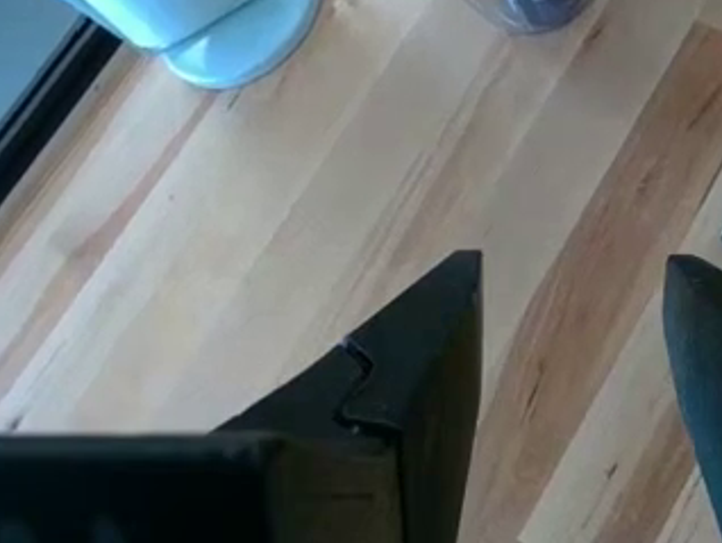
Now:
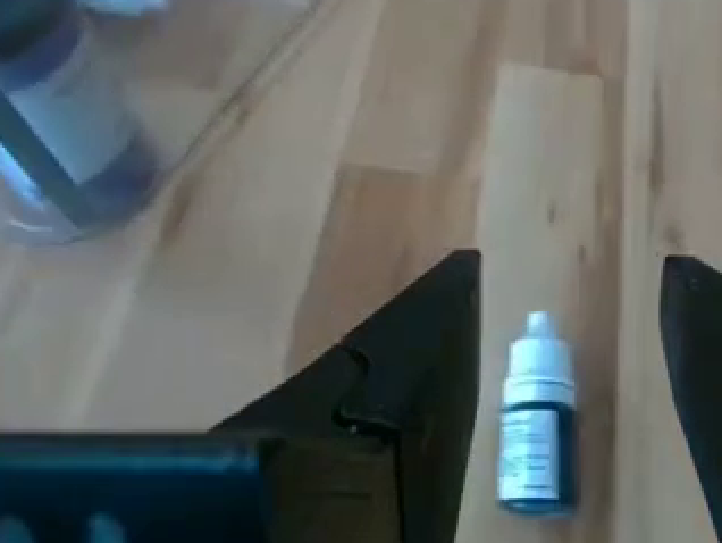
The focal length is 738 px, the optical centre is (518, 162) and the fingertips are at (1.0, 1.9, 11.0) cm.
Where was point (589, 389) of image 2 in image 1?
out of view
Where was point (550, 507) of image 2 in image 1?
out of view
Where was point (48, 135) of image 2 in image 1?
out of view
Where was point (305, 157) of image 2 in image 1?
[671, 12]
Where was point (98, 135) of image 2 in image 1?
out of view
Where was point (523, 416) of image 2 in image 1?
out of view
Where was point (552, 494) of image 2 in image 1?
out of view
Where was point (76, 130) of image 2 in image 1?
out of view
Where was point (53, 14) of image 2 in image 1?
out of view
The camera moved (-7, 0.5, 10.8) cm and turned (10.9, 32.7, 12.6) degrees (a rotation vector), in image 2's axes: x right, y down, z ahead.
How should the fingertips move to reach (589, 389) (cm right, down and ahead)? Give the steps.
Match in image 1: out of view, so can't triangulate
Depth by eye ≈ 19.8 cm
Right of the camera = (x − centre x) × depth ÷ focal length = (589 − 518) × 19.8 ÷ 738 = 1.9 cm
Down from the camera = (y − centre y) × depth ÷ focal length = (389 − 162) × 19.8 ÷ 738 = 6.1 cm
From the fingertips = (right, down, depth) − fingertips = (1.9, 6.1, 19.8) − (1.0, 1.9, 11.0) = (0.9, 4.2, 8.8) cm
Is that point where the fingertips would close? no
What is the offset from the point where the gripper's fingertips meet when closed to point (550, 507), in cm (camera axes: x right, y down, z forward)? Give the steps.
Match in image 1: out of view, so can't triangulate
Depth by eye ≈ 17.0 cm
Right of the camera = (x − centre x) × depth ÷ focal length = (550 − 518) × 17.0 ÷ 738 = 0.7 cm
Down from the camera = (y − centre y) × depth ÷ focal length = (507 − 162) × 17.0 ÷ 738 = 7.9 cm
From the fingertips = (right, down, depth) − fingertips = (0.7, 7.9, 17.0) − (1.0, 1.9, 11.0) = (-0.3, 6.0, 6.0) cm
Is that point where the fingertips would close? no
